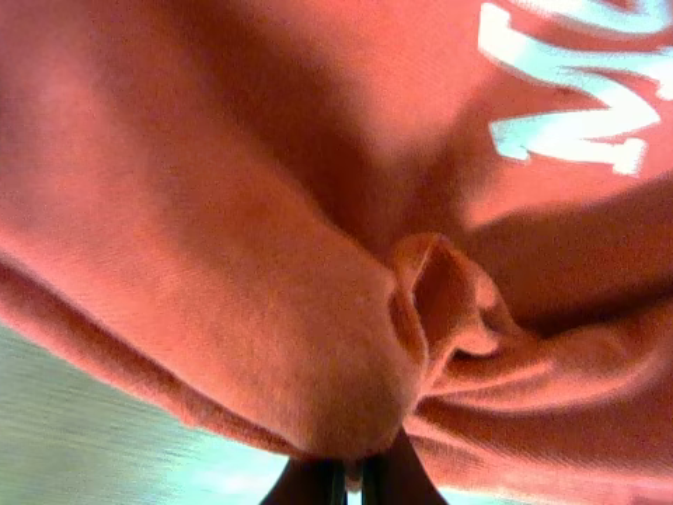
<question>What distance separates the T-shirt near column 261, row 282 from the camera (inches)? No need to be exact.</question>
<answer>4 in</answer>
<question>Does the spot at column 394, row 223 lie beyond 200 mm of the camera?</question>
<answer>No</answer>
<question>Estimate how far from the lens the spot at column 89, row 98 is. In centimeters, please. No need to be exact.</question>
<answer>8 cm</answer>
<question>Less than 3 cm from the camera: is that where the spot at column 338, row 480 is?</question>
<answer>No</answer>
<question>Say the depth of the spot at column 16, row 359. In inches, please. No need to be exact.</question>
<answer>4 in</answer>
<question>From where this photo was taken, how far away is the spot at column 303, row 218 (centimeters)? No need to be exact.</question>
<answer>10 cm</answer>
